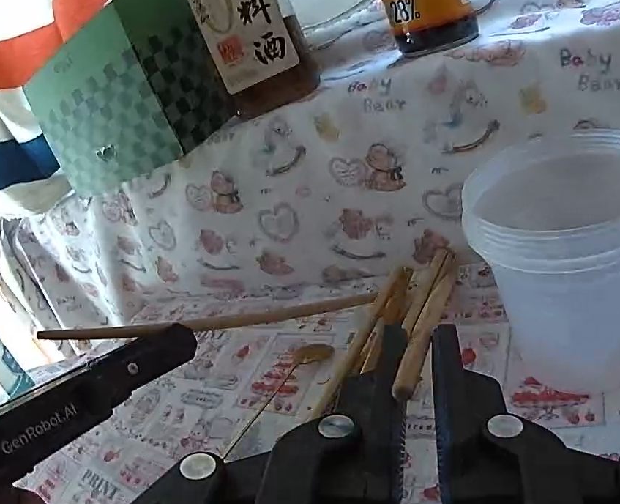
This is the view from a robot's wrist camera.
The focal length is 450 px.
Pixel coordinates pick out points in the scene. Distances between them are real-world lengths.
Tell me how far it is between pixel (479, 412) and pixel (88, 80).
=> Somewhere around 35.8 cm.
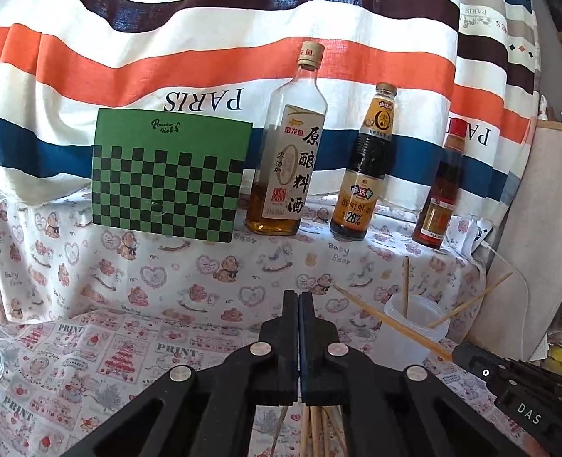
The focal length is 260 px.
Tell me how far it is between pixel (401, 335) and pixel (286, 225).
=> Somewhere around 20.4 cm.
